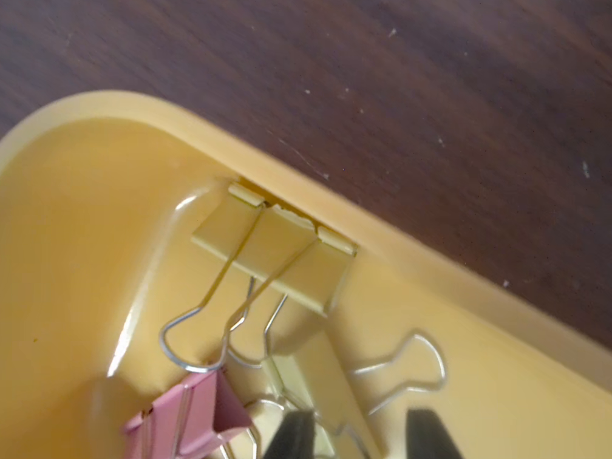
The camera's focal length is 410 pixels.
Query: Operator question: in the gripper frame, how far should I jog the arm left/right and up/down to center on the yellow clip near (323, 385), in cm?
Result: Left: 0.7 cm, down: 2.7 cm
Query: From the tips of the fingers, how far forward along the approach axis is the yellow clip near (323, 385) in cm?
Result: 3.7 cm
